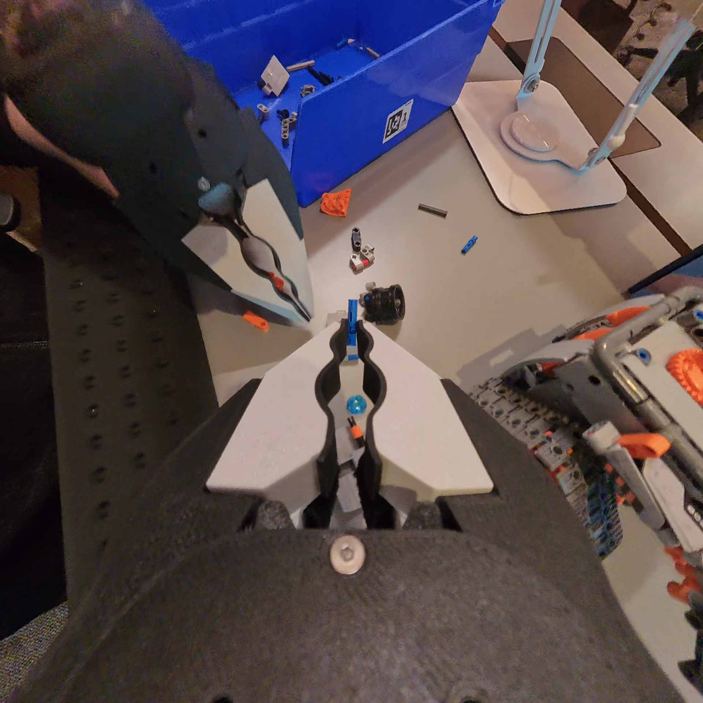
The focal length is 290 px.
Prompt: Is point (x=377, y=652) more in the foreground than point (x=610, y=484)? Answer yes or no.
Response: Yes

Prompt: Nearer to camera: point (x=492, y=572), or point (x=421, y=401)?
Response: Point (x=492, y=572)

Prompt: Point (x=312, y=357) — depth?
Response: About 10.5 centimetres

